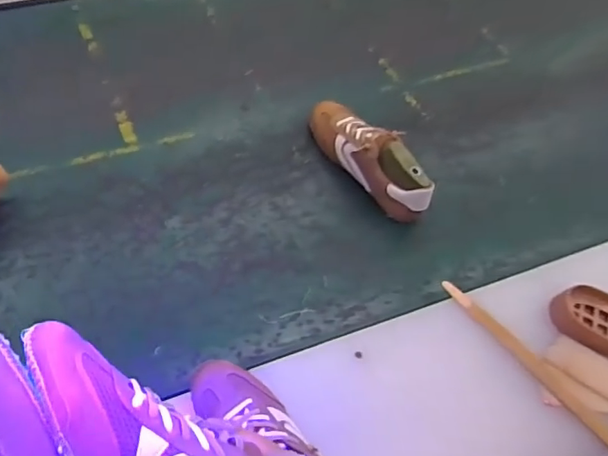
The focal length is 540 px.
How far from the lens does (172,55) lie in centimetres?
104.8

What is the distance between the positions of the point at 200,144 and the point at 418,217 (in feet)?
1.251

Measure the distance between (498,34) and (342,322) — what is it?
892mm

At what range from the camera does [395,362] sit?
0.692 m

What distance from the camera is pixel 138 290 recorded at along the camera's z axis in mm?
726

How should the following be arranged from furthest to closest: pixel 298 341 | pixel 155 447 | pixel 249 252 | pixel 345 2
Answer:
1. pixel 345 2
2. pixel 249 252
3. pixel 298 341
4. pixel 155 447

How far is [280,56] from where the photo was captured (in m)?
1.105

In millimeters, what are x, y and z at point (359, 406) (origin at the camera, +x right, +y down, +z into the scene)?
(66, 226, 689)

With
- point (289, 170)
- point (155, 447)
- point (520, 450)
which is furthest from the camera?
point (289, 170)

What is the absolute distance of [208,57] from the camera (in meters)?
1.061

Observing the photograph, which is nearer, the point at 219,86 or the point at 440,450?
the point at 440,450

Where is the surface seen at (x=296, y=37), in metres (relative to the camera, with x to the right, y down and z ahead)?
(-0.024, -0.388, 1.140)

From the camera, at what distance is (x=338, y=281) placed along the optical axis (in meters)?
0.818

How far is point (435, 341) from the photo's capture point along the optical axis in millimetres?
713

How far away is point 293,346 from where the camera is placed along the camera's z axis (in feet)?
2.396

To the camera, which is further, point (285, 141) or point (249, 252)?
point (285, 141)

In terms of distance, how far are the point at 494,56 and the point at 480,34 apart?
0.065 metres

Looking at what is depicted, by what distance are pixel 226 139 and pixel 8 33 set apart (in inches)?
19.16

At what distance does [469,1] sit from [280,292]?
94.7 centimetres

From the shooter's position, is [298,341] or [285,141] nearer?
[298,341]

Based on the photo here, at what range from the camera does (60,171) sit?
32.10 inches

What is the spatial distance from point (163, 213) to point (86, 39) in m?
0.454

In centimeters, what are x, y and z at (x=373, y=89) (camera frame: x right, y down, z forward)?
(12.5, -26.7, 110.4)
